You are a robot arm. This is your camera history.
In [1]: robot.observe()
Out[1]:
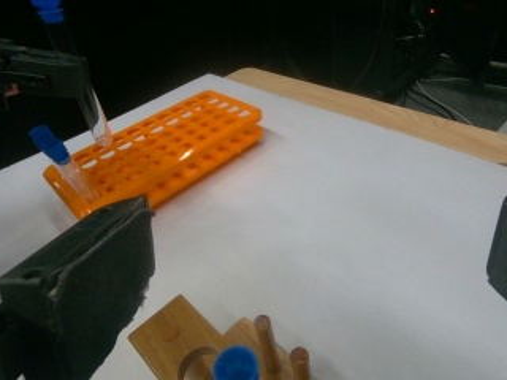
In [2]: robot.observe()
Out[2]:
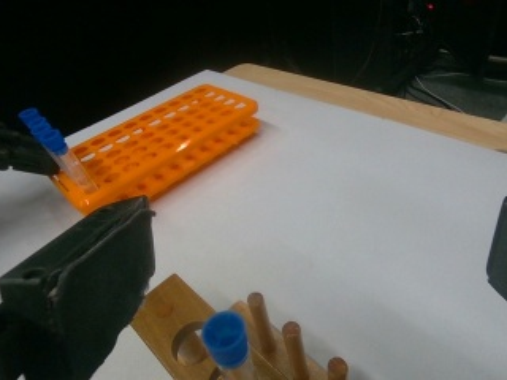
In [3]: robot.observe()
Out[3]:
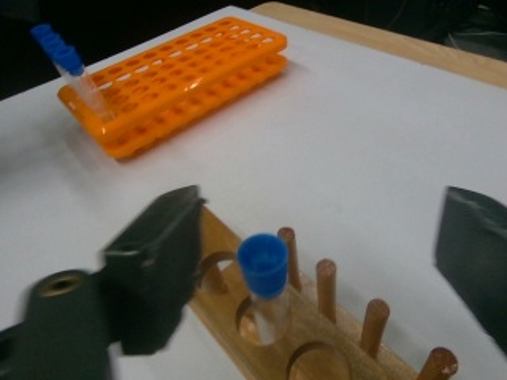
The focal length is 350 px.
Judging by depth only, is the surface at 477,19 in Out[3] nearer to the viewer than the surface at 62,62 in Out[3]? No
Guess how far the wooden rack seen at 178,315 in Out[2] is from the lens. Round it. ~19 centimetres
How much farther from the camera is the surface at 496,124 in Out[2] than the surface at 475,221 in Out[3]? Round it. 35 centimetres
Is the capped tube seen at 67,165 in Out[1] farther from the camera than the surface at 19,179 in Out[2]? No
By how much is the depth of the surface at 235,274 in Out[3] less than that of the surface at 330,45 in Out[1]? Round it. 139 centimetres
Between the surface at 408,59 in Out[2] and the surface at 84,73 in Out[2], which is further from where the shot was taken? The surface at 408,59 in Out[2]
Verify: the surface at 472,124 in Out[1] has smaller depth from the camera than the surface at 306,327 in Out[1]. No
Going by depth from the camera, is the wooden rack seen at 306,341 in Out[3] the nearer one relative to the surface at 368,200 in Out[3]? Yes
